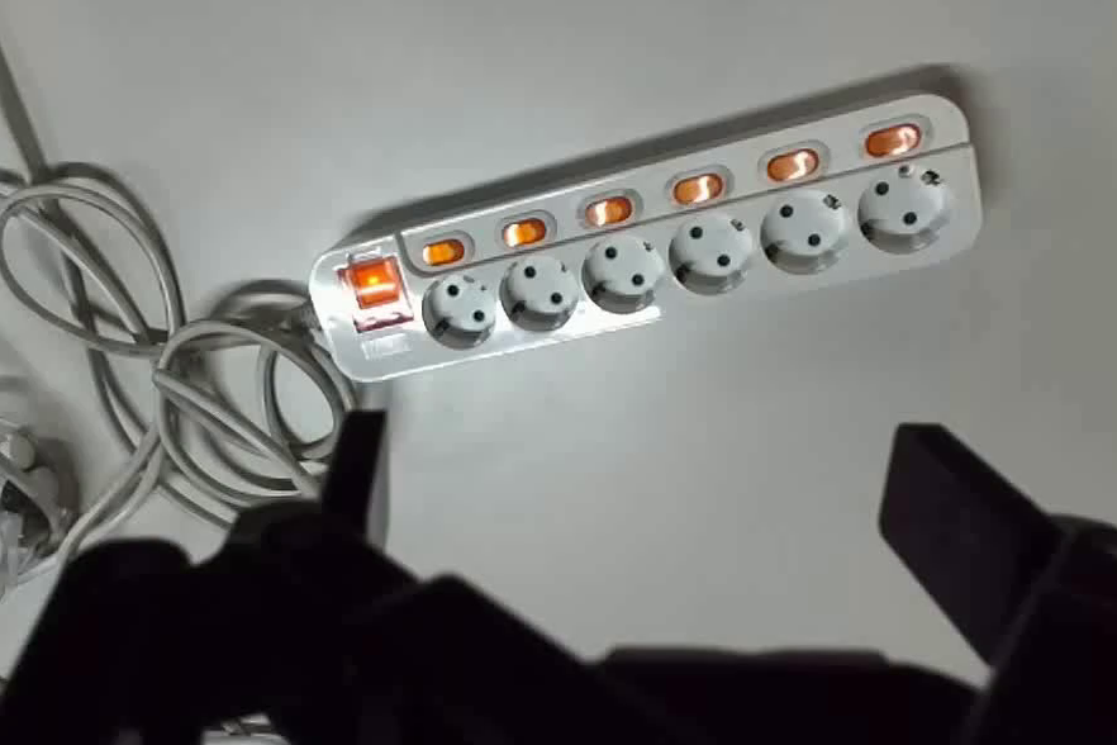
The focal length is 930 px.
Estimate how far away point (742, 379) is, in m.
0.495
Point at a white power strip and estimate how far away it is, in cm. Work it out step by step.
Location: (764, 216)
Opposite edges: (317, 314), (975, 167)
Apparent size = sqrt((975 - 317)^2 + (314 - 167)^2) = 674 px
True size ≈ 31.5 cm
Depth = focal length * true size / apparent size = 930 * 31.5 / 674 = 43.5 cm
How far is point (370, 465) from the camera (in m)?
0.137
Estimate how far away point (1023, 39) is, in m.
0.418
